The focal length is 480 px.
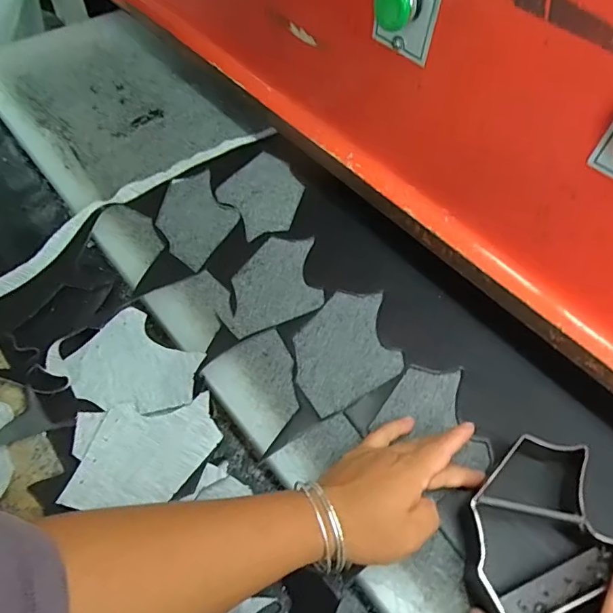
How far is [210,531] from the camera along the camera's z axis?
11.35 inches

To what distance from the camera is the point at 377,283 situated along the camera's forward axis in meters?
0.510

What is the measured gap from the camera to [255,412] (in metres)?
0.427

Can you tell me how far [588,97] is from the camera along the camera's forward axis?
1.047ft

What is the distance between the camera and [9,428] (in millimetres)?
407

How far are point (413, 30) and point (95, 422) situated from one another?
0.434 metres

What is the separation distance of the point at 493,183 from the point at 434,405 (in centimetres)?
20.6

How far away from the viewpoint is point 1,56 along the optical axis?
643 millimetres

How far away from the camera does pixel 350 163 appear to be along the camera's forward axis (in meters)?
0.512

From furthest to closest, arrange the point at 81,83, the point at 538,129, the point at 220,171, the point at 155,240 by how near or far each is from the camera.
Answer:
the point at 81,83 > the point at 220,171 > the point at 155,240 > the point at 538,129

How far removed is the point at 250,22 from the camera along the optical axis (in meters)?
0.543

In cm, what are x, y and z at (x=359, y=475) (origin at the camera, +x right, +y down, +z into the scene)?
(3.9, 12.5, 35.0)

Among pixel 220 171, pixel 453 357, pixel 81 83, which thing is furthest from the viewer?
pixel 81 83

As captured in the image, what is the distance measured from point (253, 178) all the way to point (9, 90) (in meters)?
0.355

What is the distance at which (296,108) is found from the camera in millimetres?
542

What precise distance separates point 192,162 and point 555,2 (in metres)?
0.421

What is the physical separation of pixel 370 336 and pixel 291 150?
0.888 feet

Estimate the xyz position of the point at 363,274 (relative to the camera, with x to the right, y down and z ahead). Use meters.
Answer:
(0.062, -0.034, 0.515)

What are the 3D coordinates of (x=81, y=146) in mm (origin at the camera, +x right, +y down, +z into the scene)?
(-286, -203, 605)

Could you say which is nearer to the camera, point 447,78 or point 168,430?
point 447,78

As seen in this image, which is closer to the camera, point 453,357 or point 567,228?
point 567,228

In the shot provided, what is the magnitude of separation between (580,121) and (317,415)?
30.8 centimetres

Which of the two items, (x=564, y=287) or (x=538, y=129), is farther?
(x=564, y=287)
